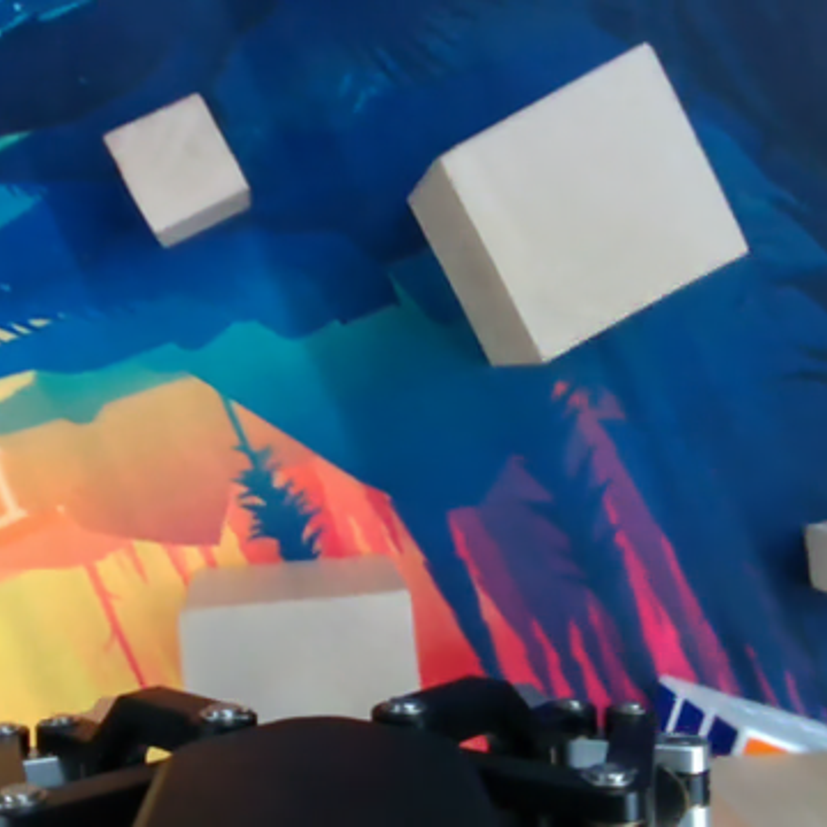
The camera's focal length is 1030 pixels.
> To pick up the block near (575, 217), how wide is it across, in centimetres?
about 7.5 centimetres
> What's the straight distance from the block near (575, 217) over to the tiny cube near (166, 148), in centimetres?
about 11.1 centimetres
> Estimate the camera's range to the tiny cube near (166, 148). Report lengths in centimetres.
about 28.4 centimetres
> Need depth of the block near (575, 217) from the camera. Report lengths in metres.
about 0.258 metres
